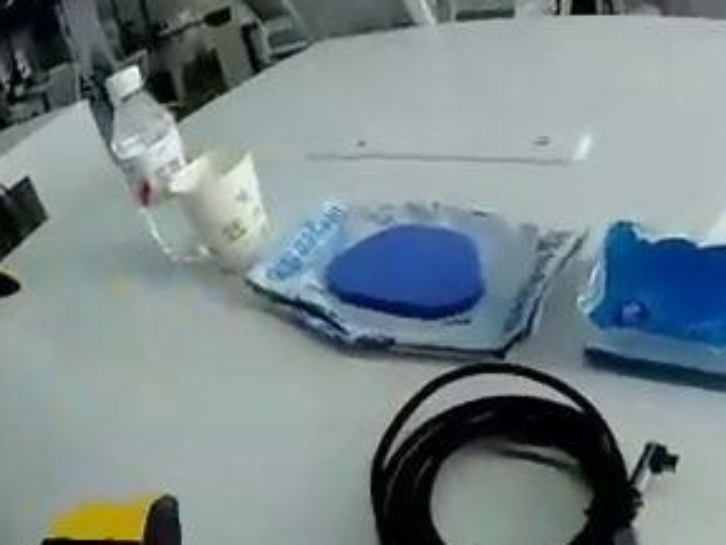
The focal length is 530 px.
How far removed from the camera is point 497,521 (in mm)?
213

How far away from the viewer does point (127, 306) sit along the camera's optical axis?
0.460 metres

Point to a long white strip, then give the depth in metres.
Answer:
(462,150), 0.507 metres

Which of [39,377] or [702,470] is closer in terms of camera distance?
[702,470]

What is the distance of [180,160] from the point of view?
0.449 metres

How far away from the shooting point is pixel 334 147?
605mm

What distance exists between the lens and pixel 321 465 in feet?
0.878

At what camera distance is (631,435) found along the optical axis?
22.3 centimetres

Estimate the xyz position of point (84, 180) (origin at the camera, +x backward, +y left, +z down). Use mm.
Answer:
(-2048, 1214, -380)

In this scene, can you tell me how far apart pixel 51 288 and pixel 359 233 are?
1.286ft

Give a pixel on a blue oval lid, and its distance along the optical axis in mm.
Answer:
[407,276], 352 mm

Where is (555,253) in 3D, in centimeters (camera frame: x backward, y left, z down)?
(-32.9, -12.4, -1.2)

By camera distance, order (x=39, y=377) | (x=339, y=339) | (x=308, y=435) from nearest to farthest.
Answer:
(x=308, y=435) → (x=339, y=339) → (x=39, y=377)

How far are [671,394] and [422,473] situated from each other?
0.430 ft

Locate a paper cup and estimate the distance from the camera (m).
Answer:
[225, 208], 0.414 m

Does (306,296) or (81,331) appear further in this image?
(81,331)

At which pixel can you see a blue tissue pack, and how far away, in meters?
(719, 309), 0.223 meters

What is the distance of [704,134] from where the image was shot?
1.365ft

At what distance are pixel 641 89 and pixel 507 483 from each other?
50.6cm

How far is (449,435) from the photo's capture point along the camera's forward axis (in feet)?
0.806

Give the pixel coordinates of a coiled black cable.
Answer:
(497, 485)

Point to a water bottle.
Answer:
[139, 160]

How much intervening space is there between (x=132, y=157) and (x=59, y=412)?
21.8cm
